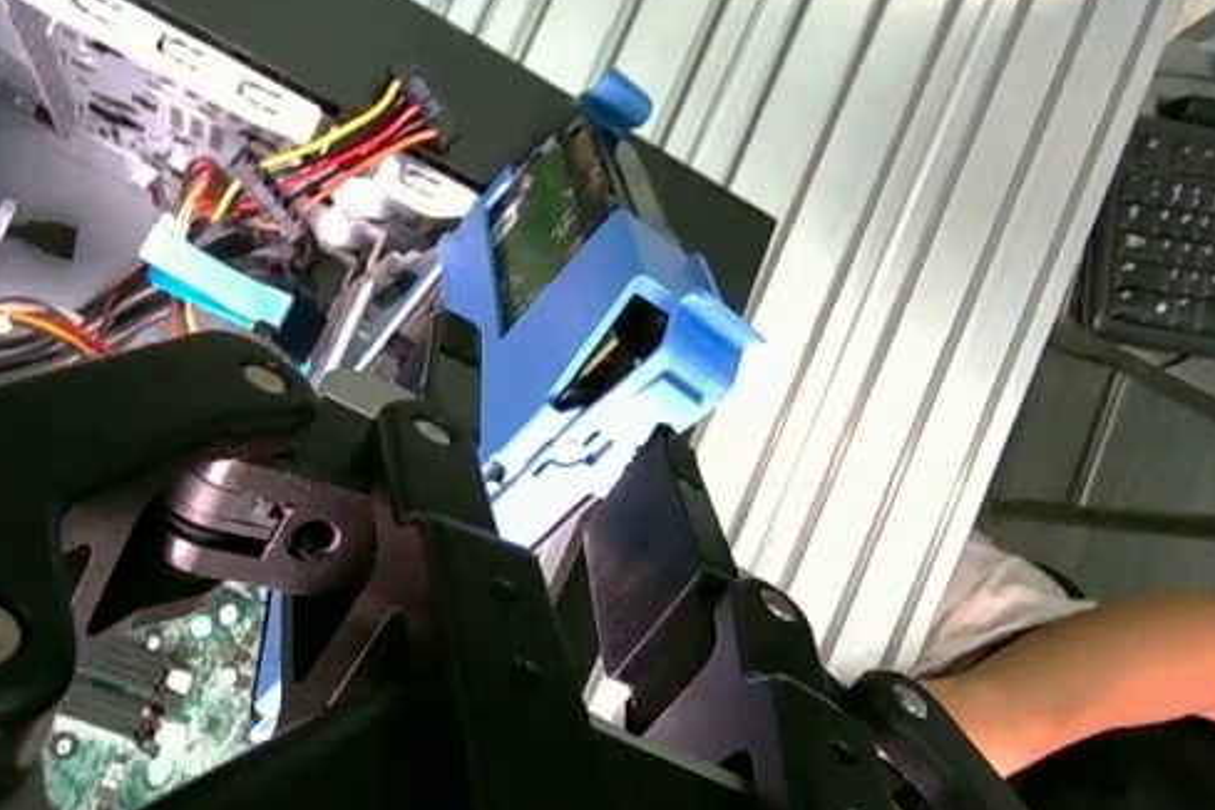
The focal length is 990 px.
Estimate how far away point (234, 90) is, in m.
0.255
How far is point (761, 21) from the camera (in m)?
0.490
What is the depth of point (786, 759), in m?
0.093
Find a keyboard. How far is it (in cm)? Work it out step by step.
Position in the image: (1201, 244)
Endpoints: (1186, 125), (1186, 351)
Apparent span = 351 − 125 = 226 px
Actual span ≈ 15.4 cm
Depth = focal length × actual span ÷ apparent span = 990 × 15.4 ÷ 226 = 67.5 cm
